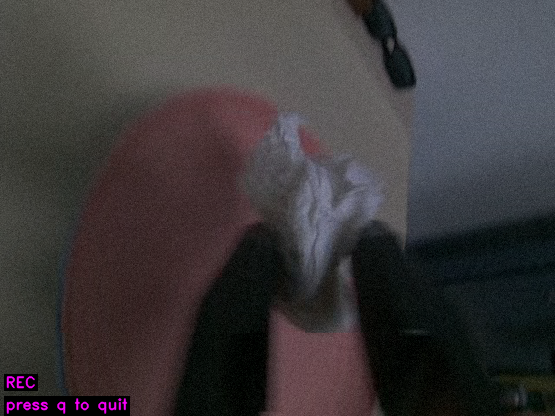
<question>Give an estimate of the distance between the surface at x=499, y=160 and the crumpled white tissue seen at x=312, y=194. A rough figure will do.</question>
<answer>35 in.</answer>
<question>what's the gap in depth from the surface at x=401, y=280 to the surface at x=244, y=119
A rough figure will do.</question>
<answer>6 in.</answer>
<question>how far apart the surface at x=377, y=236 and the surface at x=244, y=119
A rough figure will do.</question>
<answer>6 in.</answer>
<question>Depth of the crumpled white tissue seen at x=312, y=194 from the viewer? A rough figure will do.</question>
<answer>3 in.</answer>
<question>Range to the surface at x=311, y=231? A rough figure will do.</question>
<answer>3 in.</answer>
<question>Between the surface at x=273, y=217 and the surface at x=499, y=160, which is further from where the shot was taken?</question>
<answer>The surface at x=499, y=160.</answer>
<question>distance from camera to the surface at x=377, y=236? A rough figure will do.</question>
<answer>3 in.</answer>
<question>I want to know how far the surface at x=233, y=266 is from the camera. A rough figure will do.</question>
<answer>3 in.</answer>
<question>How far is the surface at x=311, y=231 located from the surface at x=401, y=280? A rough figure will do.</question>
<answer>1 in.</answer>
